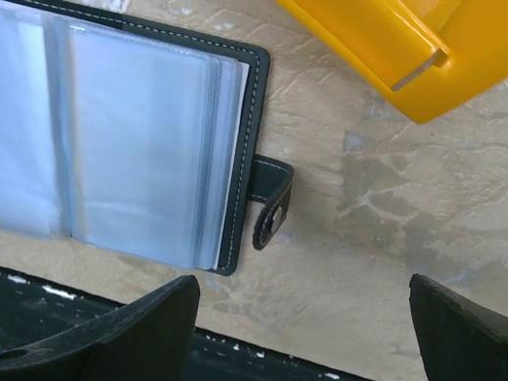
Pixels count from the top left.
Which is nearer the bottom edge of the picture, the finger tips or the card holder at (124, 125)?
The finger tips.

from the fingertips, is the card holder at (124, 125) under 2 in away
No.

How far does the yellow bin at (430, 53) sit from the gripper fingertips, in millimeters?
90 mm.

